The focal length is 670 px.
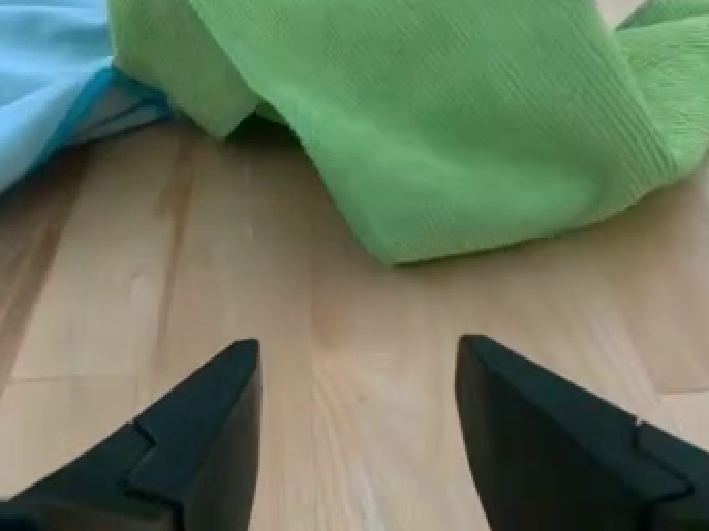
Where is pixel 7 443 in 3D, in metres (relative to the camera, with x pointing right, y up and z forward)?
(-0.099, -0.051, 0.182)

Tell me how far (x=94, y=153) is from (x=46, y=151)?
26 mm

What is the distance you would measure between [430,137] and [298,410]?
9.8 cm

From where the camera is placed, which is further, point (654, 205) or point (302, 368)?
point (654, 205)

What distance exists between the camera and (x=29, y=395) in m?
0.20

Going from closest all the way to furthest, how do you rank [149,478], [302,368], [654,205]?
[149,478]
[302,368]
[654,205]

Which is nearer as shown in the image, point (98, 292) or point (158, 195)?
point (98, 292)

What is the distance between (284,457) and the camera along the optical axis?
17.9 centimetres

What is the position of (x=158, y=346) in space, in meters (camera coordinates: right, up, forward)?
(-0.062, -0.025, 0.207)

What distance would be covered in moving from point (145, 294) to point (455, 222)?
10.6 cm

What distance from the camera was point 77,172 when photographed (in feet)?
0.91

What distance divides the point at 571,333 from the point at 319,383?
3.02 inches

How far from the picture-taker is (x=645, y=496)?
0.202 ft

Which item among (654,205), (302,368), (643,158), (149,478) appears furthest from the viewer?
(654,205)

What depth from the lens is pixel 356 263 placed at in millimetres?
231

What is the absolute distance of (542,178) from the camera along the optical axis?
221mm

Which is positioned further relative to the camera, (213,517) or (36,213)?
(36,213)

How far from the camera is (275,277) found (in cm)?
22.7

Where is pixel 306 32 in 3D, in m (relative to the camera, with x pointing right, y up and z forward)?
(-0.016, 0.075, 0.213)

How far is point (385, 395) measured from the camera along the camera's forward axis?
0.19 meters

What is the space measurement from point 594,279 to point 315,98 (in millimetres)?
107

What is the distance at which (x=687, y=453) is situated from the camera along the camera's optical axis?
0.07 m

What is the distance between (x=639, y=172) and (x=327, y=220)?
10.5cm
